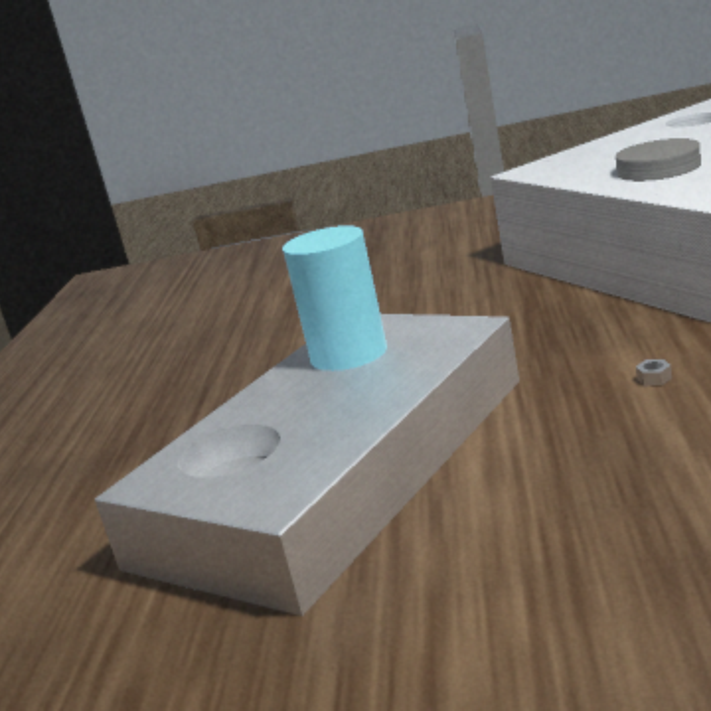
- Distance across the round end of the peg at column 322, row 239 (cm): 2.7
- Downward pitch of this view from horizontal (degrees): 22
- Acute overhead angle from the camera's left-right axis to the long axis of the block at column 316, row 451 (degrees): 57
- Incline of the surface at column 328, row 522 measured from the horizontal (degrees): 90
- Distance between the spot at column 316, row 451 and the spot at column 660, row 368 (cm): 12.1
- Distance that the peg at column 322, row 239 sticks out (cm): 4.1
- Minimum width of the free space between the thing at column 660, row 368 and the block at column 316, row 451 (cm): 4.0
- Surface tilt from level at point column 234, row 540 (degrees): 90
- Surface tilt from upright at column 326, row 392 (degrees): 90
